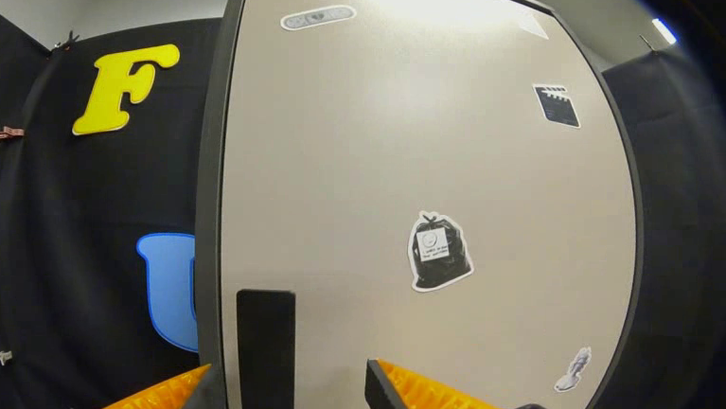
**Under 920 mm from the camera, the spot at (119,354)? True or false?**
True

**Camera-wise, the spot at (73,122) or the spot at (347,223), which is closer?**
The spot at (347,223)

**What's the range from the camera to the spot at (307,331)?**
171 mm

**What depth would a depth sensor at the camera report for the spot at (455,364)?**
183 mm

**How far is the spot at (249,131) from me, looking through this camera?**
190 mm

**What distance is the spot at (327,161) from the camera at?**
194 mm

